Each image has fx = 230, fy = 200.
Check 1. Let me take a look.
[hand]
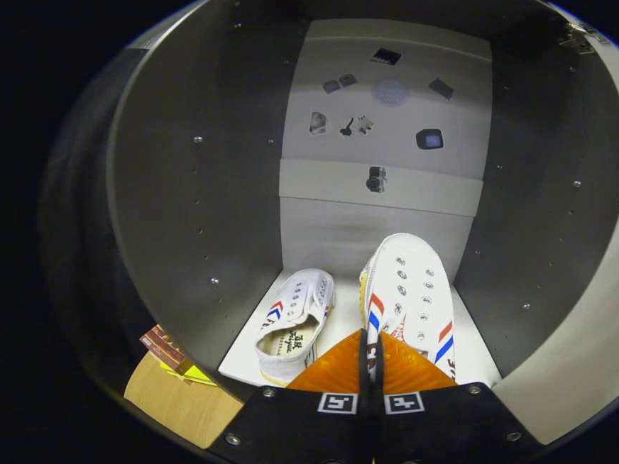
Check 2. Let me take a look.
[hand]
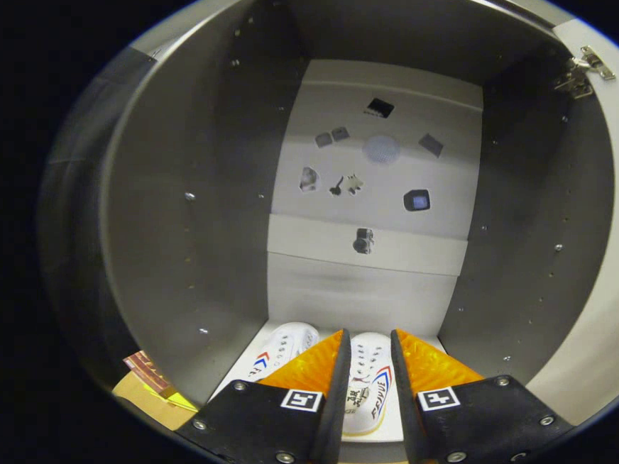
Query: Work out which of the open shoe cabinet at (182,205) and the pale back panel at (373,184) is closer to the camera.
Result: the open shoe cabinet
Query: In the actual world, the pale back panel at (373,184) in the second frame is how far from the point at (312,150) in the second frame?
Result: 4.7 inches
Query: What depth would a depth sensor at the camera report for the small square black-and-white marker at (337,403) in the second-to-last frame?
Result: 2.4 inches
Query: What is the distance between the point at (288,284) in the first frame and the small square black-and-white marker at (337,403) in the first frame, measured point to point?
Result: 11.1 inches
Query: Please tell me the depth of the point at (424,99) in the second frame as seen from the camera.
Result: 12.1 inches
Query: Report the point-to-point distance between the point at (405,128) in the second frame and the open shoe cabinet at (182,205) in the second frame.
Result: 13.5 inches
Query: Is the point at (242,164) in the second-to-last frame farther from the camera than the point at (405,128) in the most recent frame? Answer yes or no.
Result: no
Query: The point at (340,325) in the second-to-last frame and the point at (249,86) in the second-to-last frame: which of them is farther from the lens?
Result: the point at (340,325) in the second-to-last frame
